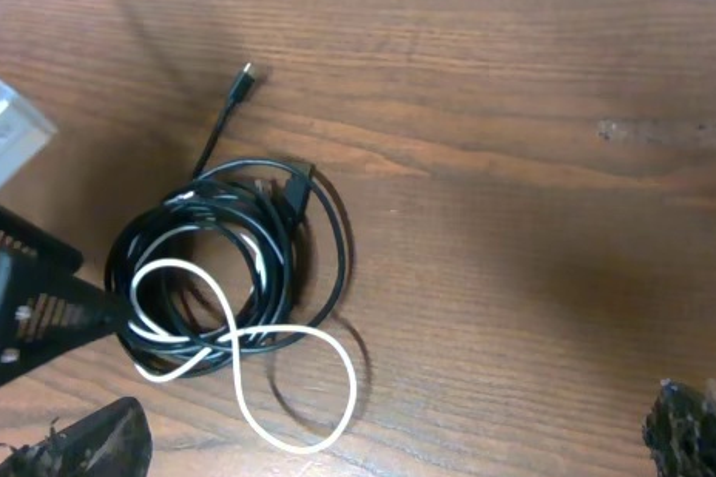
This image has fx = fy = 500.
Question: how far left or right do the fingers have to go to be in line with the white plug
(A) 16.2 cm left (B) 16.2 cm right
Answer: A

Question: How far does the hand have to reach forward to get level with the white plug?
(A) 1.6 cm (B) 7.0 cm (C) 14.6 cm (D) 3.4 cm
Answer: C

